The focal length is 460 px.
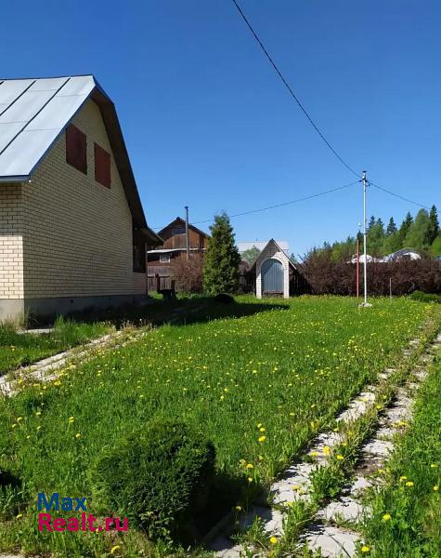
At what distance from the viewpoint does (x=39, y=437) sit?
407cm

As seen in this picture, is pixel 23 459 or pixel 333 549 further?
pixel 23 459

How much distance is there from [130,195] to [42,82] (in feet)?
16.4

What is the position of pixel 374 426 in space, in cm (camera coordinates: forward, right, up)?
(430, 144, -137)

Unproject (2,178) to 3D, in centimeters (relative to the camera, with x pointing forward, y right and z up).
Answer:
(923, -436, 202)

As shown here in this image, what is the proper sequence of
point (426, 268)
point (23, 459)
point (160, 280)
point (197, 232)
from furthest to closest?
point (197, 232)
point (160, 280)
point (426, 268)
point (23, 459)

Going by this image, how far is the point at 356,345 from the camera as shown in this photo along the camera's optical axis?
7992mm

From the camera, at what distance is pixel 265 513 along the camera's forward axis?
2895mm

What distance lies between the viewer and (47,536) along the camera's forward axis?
8.68 feet

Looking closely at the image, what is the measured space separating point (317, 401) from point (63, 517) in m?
2.86

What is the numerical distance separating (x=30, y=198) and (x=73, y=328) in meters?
3.13

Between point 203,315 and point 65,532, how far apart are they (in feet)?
38.1

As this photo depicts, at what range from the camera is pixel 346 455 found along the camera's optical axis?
11.7 ft

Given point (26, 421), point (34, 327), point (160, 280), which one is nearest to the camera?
point (26, 421)

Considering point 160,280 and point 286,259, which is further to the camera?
point 160,280

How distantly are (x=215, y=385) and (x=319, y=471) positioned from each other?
2457mm

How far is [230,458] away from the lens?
3438 millimetres

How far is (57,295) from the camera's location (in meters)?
11.5

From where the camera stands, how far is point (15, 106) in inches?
473

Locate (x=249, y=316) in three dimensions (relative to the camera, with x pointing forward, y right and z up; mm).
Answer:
(13805, 861, -1124)

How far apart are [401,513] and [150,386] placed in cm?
351

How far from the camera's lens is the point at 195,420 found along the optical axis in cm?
427

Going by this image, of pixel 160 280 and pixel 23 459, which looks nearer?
pixel 23 459
